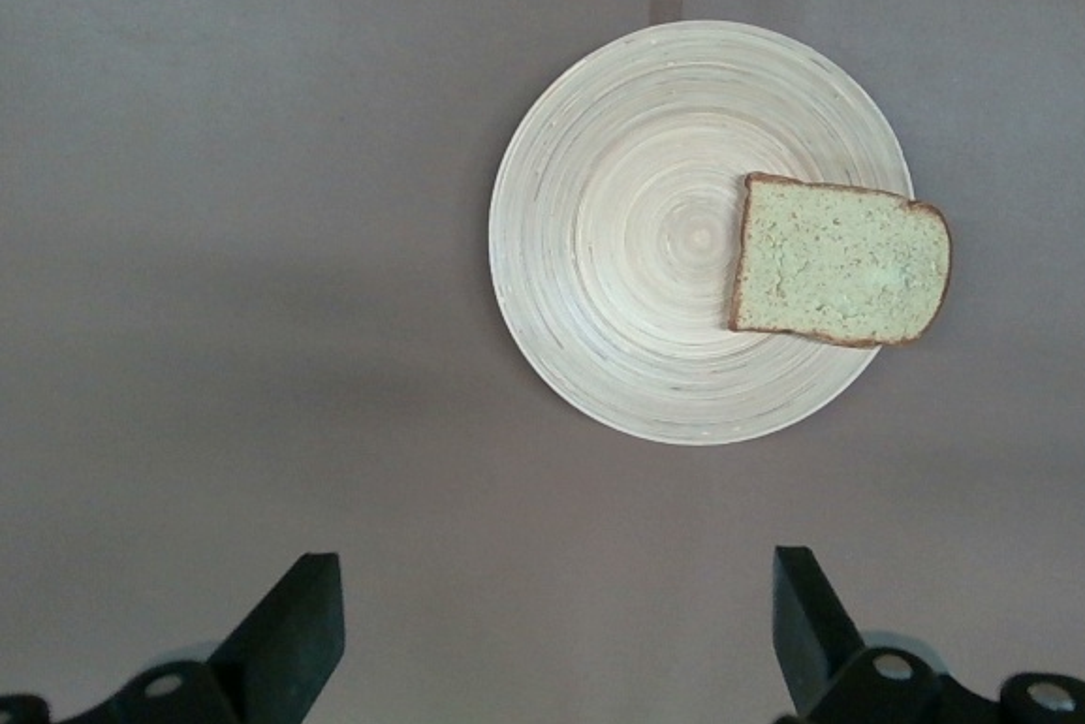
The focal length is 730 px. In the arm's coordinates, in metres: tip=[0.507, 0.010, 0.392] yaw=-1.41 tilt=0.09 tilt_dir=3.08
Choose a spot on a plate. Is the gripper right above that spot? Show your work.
Plate: pixel (615, 205)
Going straight down, the gripper lands at: (604, 281)
Offset right in the picture ~ 0.009 m
Offset up in the picture ~ 0.056 m
Picture right, in the arm's axes = (cos(yaw), sin(yaw)) = (cos(-1.41), sin(-1.41)) = (0.160, -0.987)
Picture up, in the arm's axes = (-sin(yaw), cos(yaw)) = (0.987, 0.160)
Move = offset right * picture right + offset up * picture up = 0.009 * (0.160, -0.987) + 0.056 * (0.987, 0.160) = (0.057, 0.000) m
New position = tip + move = (0.507, 0.010) + (0.057, 0.000) = (0.564, 0.010) m
Length of the move = sqrt(0.057**2 + 0.000**2) = 0.057 m
Lined up (within 0.02 m)? 0.057 >= 0.02, so no
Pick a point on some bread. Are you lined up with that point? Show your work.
Bread: pixel (841, 266)
Going straight down, the gripper lands at: (604, 281)
Offset right in the picture ~ 0.166 m
Offset up in the picture ~ 0.015 m
Picture right, in the arm's axes = (cos(yaw), sin(yaw)) = (cos(-1.41), sin(-1.41)) = (0.160, -0.987)
Picture up, in the arm's axes = (-sin(yaw), cos(yaw)) = (0.987, 0.160)
Move = offset right * picture right + offset up * picture up = 0.166 * (0.160, -0.987) + 0.015 * (0.987, 0.160) = (0.041, -0.161) m
New position = tip + move = (0.507, 0.010) + (0.041, -0.161) = (0.548, -0.151) m
Length of the move = sqrt(0.041**2 + (-0.161)**2) = 0.166 m
Lined up (within 0.02 m)? 0.166 >= 0.02, so no
